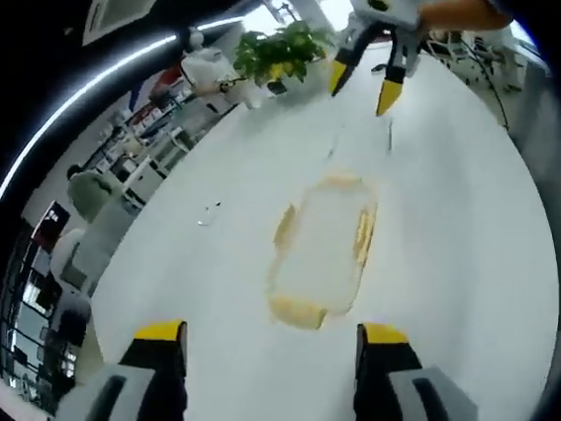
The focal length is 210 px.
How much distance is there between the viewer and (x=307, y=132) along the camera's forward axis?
0.47m

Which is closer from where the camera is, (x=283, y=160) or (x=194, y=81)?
(x=283, y=160)

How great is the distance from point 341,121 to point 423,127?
0.19 m

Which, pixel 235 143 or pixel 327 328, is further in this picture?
pixel 235 143

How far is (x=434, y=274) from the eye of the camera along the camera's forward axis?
0.15 metres

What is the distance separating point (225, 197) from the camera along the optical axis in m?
0.44

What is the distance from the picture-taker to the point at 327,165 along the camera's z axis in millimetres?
346

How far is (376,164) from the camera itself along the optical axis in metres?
0.29

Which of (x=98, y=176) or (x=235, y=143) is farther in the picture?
(x=98, y=176)

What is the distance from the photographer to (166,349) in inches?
2.49

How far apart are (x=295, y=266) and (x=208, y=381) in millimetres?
186

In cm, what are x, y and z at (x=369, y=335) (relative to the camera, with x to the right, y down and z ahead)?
(4.6, 6.2, 8.5)

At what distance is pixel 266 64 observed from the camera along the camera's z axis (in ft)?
1.85

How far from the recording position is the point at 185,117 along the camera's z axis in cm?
217.8

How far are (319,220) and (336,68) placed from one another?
19.8 centimetres

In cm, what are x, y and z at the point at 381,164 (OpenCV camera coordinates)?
(15.3, -7.1, 28.6)

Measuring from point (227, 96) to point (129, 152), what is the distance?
3.44 meters

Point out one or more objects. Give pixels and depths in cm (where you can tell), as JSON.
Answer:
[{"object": "clear plastic food container", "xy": [321, 248]}, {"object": "white table", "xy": [454, 230]}, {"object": "potted green plant", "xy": [278, 53], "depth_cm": 54.2}]
